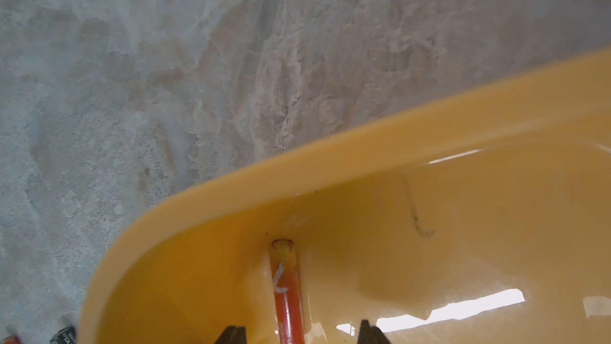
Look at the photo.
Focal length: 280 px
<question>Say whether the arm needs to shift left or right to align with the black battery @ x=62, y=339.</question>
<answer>left</answer>
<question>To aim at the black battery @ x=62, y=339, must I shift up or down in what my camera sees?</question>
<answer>down</answer>
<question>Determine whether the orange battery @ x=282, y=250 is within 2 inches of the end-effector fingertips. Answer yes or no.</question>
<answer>yes</answer>
